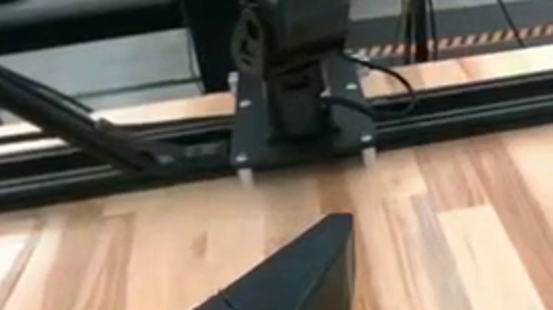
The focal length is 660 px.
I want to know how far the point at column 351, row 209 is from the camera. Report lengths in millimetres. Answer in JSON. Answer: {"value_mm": 519}
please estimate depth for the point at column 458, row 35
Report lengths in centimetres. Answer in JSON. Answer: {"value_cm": 285.1}
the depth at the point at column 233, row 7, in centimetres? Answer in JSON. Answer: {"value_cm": 92.6}
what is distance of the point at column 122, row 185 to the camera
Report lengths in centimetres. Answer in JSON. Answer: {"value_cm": 60.1}
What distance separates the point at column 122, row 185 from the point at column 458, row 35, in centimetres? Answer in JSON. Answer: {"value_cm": 250.6}
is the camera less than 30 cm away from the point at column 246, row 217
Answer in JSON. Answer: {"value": false}
